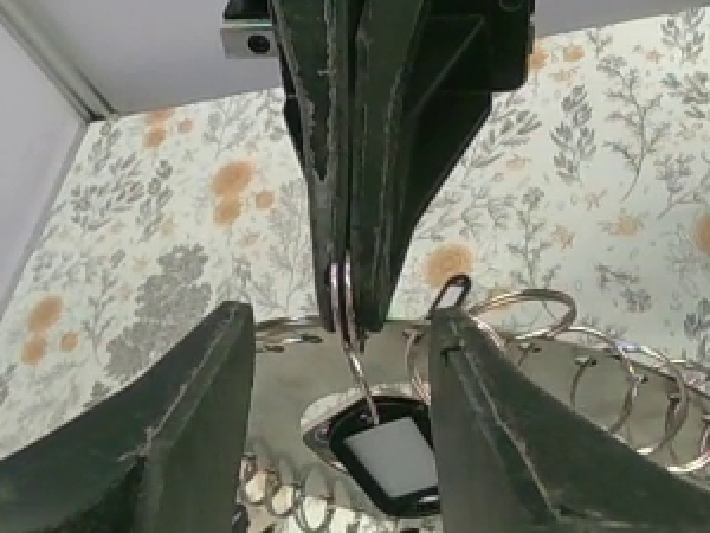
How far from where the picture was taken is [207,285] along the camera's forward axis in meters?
0.816

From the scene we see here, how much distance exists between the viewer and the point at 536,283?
0.681 metres

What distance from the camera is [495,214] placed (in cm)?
73.2

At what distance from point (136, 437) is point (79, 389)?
2.469ft

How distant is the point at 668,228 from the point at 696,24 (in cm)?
21.0

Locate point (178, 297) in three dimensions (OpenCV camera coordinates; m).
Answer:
(-0.157, 0.027, 0.824)

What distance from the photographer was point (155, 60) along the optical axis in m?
1.011

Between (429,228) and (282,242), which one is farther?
(282,242)

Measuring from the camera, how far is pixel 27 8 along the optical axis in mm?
971

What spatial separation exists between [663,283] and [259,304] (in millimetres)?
327

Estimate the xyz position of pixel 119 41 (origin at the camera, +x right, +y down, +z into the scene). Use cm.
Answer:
(-25.9, -24.7, 99.5)

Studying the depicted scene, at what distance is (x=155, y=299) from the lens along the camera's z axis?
2.733ft

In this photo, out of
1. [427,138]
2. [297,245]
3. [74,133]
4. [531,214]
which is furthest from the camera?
[74,133]

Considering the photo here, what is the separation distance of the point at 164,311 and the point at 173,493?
0.747m

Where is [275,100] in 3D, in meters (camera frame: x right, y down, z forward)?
(-0.081, -0.170, 0.933)

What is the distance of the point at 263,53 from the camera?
0.232m

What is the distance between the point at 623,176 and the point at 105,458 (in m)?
0.663

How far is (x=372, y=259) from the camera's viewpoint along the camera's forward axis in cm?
17.3

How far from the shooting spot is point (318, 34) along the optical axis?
6.83 inches

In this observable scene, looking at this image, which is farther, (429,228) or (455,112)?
(429,228)

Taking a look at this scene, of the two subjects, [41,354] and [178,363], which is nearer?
[178,363]

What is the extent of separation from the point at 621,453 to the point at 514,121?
71.5 cm

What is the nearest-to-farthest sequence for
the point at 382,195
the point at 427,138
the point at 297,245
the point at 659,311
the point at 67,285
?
the point at 382,195, the point at 427,138, the point at 659,311, the point at 297,245, the point at 67,285
